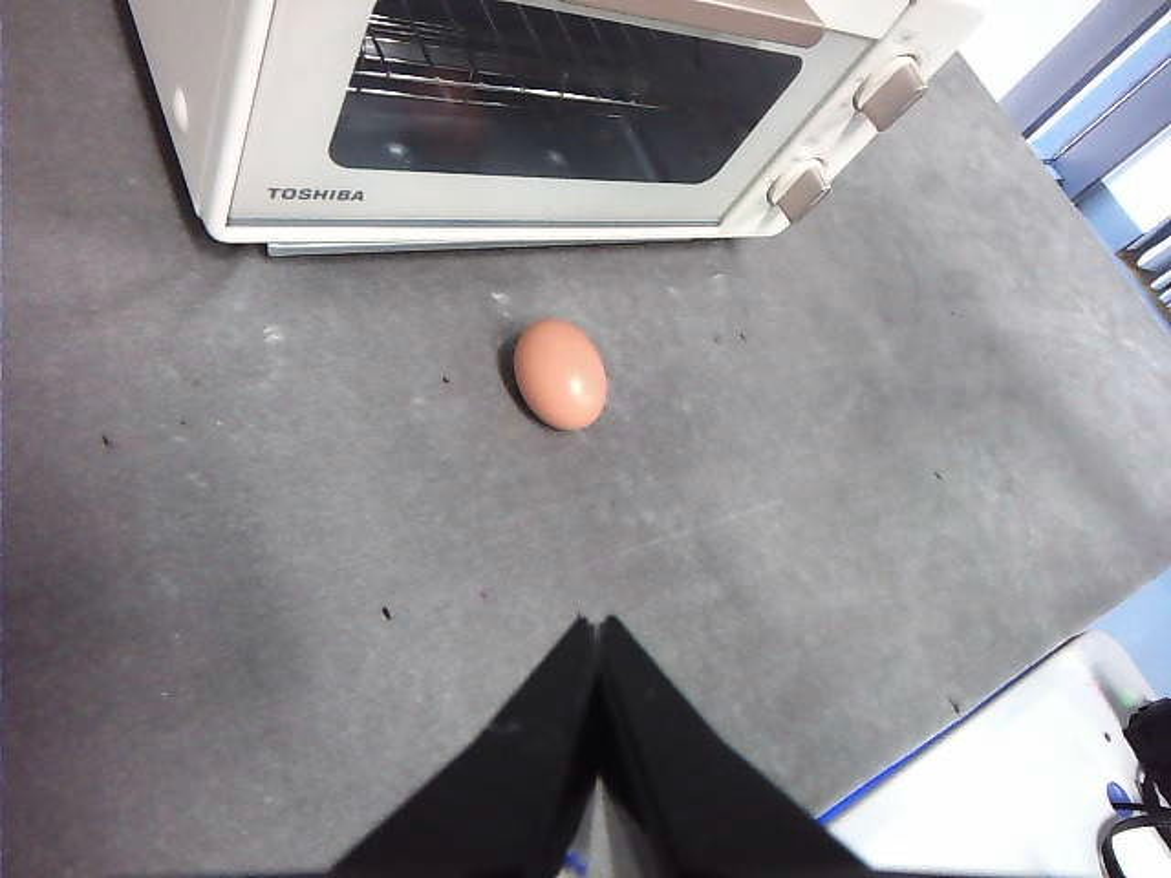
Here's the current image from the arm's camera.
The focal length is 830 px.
Q1. If the cream boxy TOSHIBA toaster oven at x=335, y=123 gets towed away from the middle of the image, which side goes first, left or right?
[1] right
[2] left
A1. 2

Q2. Treating the picture as a map oriented with south at the top, which is further south: the egg at x=558, y=366 or the cream boxy TOSHIBA toaster oven at x=335, y=123?
[1] the cream boxy TOSHIBA toaster oven
[2] the egg
A2. 1

Q3. With y pointing up, when moving the mouse from the egg at x=558, y=366 to the cream boxy TOSHIBA toaster oven at x=335, y=123, is the vertical offset positive or negative?
[1] negative
[2] positive
A3. 2

Q4. After exchanging the two side halves of this picture, would the left half contain the cream boxy TOSHIBA toaster oven at x=335, y=123?
[1] yes
[2] no
A4. 2

